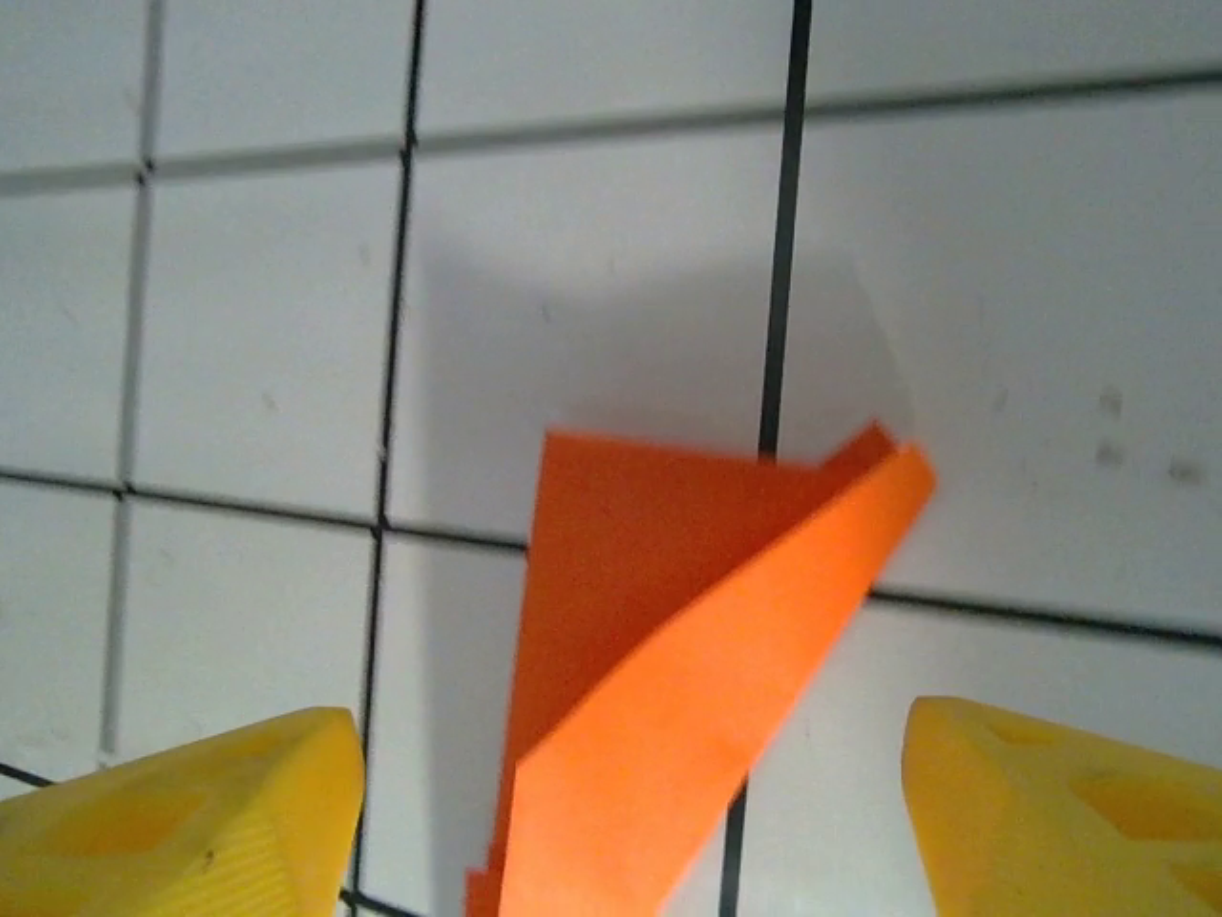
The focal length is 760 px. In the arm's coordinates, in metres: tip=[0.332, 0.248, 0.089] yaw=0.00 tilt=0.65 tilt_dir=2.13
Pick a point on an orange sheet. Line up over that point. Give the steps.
Orange sheet: pixel (697, 581)
Where the gripper would land: (743, 659)
Gap right in the picture ≈ -0.011 m
Gap up in the picture ≈ 0.015 m
Picture right, in the arm's axes = (cos(yaw), sin(yaw)) = (cos(0.00), sin(0.00)) = (1.000, 0.000)
Picture up, in the arm's axes = (-sin(yaw), cos(yaw)) = (0.000, 1.000)
Move = gap right × picture right + gap up × picture up = -0.011 × (1.000, 0.000) + 0.015 × (0.000, 1.000) = (-0.011, 0.015) m
New position = tip + move = (0.332, 0.248) + (-0.011, 0.015) = (0.321, 0.263) m
Distance to move = √((-0.011)² + 0.015²) = 0.019 m
Lined up already (within 0.02 m)? 0.019 < 0.02, so yes
